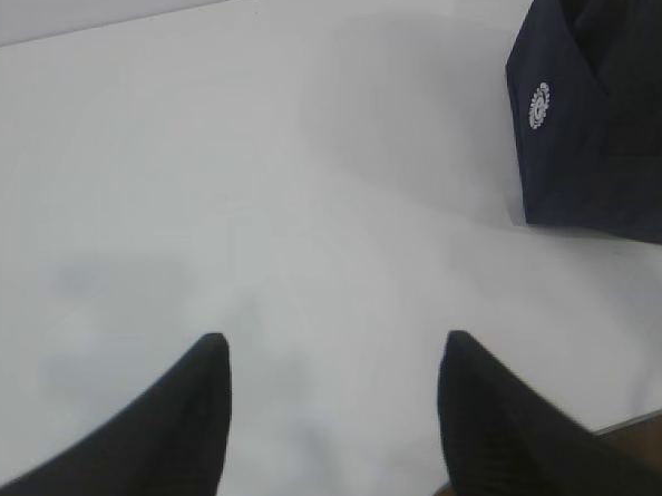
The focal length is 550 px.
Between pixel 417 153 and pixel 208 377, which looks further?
pixel 417 153

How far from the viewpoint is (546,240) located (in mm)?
447

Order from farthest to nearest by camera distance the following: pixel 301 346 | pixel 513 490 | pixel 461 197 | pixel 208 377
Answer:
pixel 461 197 → pixel 301 346 → pixel 208 377 → pixel 513 490

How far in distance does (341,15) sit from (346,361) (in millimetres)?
435

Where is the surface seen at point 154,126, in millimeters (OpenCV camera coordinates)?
(-180, -124, 554)

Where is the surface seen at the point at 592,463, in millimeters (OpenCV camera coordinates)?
(33, 27, 72)

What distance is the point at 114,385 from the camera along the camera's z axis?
401mm

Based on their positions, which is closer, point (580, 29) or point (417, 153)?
point (580, 29)

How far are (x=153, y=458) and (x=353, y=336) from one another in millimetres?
341

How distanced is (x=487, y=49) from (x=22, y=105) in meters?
0.504

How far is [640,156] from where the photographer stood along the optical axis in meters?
0.357

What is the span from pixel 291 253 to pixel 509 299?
0.573 ft

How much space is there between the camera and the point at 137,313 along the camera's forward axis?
0.432 meters

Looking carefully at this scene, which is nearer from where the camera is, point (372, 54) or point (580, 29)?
point (580, 29)

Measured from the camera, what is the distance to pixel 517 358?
1.290 feet

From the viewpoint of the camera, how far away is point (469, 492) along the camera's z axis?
0.100 meters

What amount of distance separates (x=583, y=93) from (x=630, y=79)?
3.4cm

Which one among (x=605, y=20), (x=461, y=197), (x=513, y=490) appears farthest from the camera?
(x=461, y=197)

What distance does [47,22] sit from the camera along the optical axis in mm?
630

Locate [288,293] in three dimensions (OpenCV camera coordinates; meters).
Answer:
(-0.034, 0.036, 0.434)

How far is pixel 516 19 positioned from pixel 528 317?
37.6 centimetres

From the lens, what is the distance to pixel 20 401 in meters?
0.398

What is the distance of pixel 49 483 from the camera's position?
68mm
